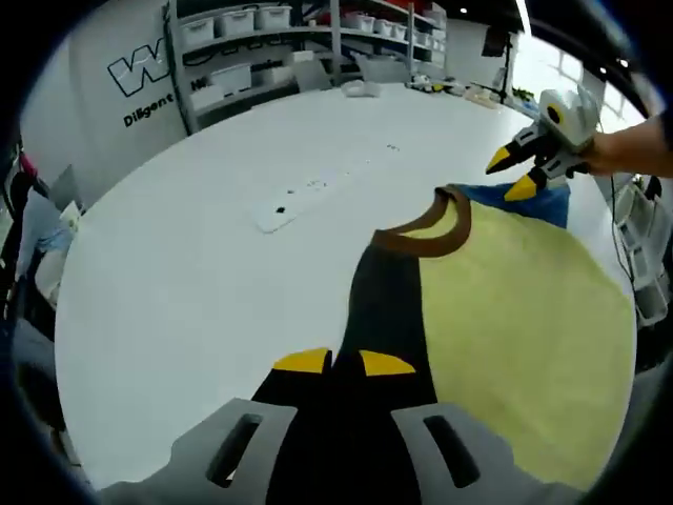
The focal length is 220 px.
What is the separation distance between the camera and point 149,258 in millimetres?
200

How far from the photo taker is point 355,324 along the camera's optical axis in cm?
15.1

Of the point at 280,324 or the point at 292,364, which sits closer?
the point at 292,364

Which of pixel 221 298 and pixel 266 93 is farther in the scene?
pixel 266 93

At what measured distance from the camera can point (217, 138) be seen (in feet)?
1.469

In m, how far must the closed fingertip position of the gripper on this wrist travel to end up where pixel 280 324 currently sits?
0.053

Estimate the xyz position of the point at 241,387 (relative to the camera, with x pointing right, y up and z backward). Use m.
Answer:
(-0.069, -0.095, -0.123)

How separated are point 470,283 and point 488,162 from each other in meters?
0.304

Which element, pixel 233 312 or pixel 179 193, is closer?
pixel 233 312

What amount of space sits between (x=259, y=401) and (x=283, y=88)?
96.54 inches

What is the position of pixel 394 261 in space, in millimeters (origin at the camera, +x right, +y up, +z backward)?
(45, -8, -182)

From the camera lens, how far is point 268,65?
1.733 metres

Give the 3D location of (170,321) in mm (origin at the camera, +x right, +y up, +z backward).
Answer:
(-154, -64, -152)

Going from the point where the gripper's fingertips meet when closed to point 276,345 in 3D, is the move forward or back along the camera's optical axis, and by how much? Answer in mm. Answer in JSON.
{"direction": "forward", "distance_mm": 21}

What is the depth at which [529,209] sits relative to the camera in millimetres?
225

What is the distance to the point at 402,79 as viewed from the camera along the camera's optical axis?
111.6cm

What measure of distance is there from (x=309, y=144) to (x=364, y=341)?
0.335 metres

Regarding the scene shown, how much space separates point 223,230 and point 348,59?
318.5cm

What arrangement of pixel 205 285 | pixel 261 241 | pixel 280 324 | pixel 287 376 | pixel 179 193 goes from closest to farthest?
1. pixel 287 376
2. pixel 280 324
3. pixel 205 285
4. pixel 261 241
5. pixel 179 193

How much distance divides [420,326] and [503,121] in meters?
0.985

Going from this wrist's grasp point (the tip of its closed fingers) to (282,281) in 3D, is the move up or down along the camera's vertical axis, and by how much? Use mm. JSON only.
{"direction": "up", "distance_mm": 25}

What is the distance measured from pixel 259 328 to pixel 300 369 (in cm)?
8.4

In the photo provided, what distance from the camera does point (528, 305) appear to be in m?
0.150

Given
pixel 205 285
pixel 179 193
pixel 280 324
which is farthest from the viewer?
pixel 179 193

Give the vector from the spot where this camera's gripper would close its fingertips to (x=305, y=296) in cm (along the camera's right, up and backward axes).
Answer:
(-2.5, 1.5, -4.6)

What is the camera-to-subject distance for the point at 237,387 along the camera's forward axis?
0.123 m

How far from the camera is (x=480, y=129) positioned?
47.1 cm
